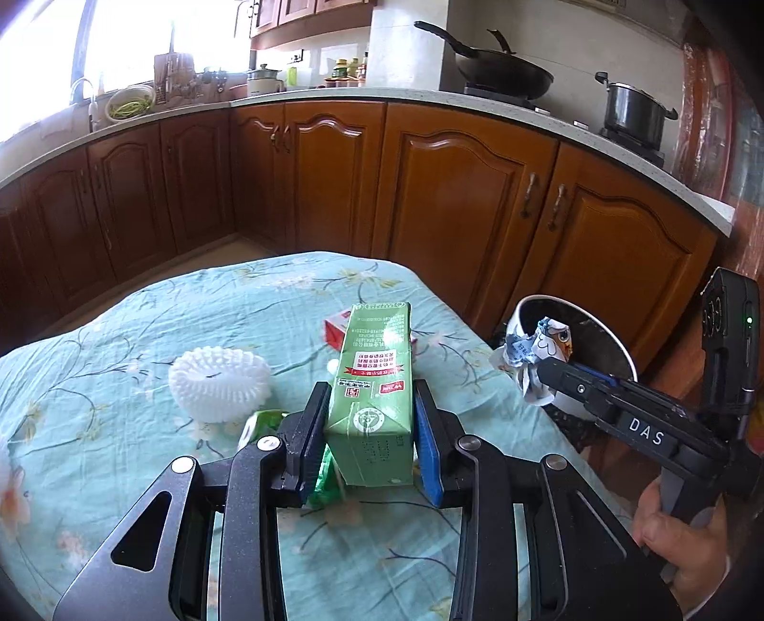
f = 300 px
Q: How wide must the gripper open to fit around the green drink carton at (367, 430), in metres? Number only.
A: 0.029
